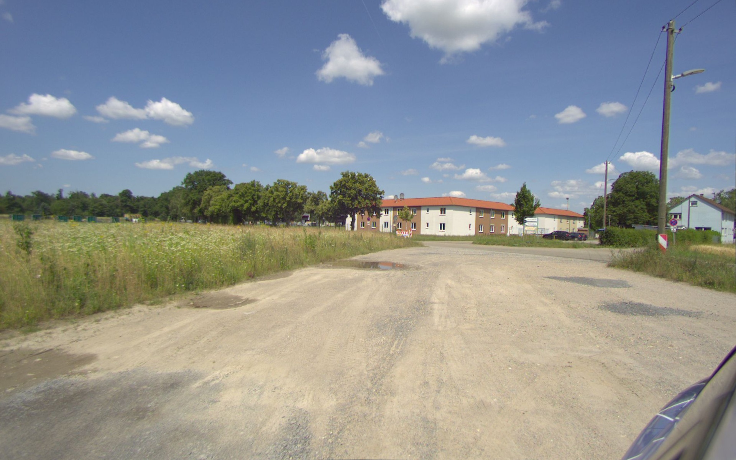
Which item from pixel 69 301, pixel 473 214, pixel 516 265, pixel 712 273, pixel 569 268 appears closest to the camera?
pixel 69 301

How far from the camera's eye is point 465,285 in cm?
973

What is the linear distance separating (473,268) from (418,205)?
61345mm

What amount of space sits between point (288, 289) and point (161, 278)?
103 inches

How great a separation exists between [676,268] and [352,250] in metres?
13.0

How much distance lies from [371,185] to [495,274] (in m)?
45.9

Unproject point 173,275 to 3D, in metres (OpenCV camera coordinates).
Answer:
(-4.36, 1.10, 8.72)

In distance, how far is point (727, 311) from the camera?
676cm

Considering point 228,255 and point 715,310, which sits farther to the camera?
point 228,255

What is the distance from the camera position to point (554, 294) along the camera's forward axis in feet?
27.0

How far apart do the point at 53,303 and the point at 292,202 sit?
74.3 metres

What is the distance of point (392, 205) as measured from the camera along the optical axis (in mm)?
79824

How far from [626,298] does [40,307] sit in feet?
34.0

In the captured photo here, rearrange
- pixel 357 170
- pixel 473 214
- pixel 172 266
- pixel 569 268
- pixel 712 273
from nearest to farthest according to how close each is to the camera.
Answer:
pixel 172 266, pixel 712 273, pixel 569 268, pixel 357 170, pixel 473 214

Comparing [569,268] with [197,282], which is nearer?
[197,282]

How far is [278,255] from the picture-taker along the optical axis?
41.3 feet

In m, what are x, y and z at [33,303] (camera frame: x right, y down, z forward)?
(-4.84, 1.10, 5.59)

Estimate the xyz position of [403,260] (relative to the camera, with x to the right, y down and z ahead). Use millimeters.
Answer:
(1780, 1505, 16875)

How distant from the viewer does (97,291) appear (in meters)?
6.49

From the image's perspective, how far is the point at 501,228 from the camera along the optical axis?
78378mm

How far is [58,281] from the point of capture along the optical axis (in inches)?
240

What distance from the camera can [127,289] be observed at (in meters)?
6.82

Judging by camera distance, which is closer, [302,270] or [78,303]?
[78,303]
